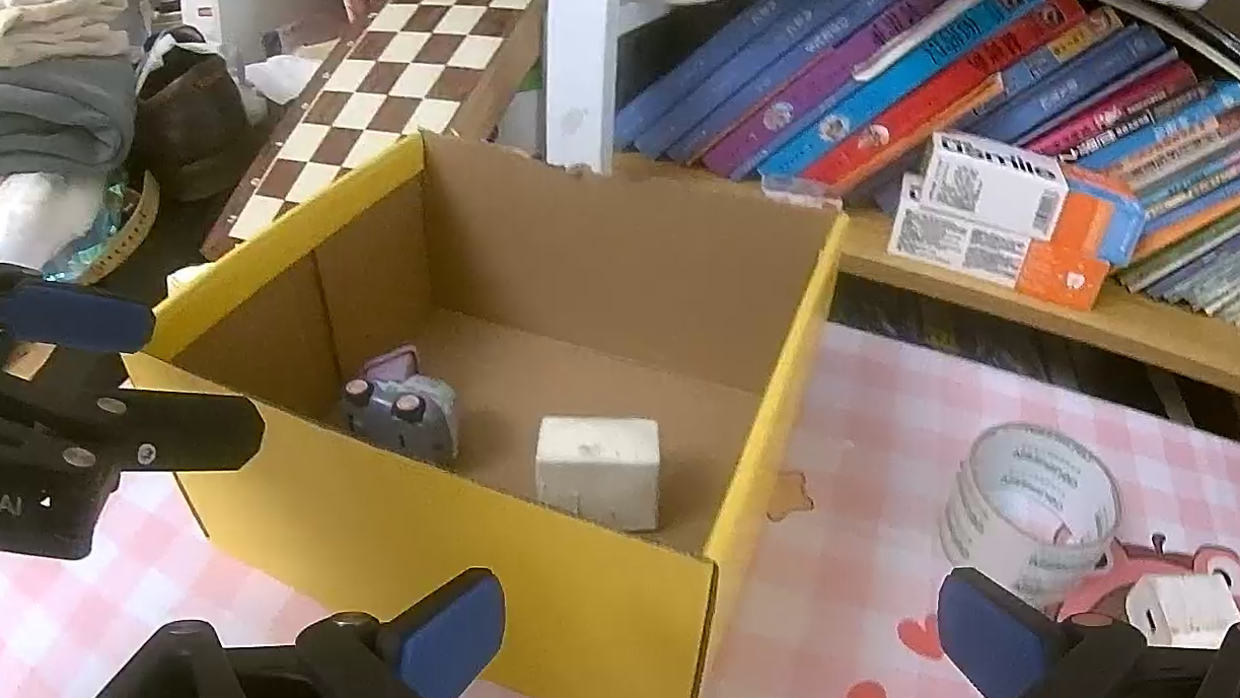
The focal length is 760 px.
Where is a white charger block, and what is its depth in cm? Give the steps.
Position in the image: (592, 466)
Edge pixels: (535, 472), (658, 475)
Span in pixels = sqrt((658 - 535)^2 + (475 - 472)^2) = 123 px
Physical span: about 5.1 cm
Depth = focal length * physical span / span in pixels = 760 * 5.1 / 123 = 31.5 cm
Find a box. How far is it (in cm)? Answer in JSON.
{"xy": [638, 291], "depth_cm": 39.7}
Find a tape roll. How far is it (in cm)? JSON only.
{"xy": [1060, 498], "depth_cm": 36.7}
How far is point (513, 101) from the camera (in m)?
0.506
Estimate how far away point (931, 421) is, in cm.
41.9
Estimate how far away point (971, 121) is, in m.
0.465
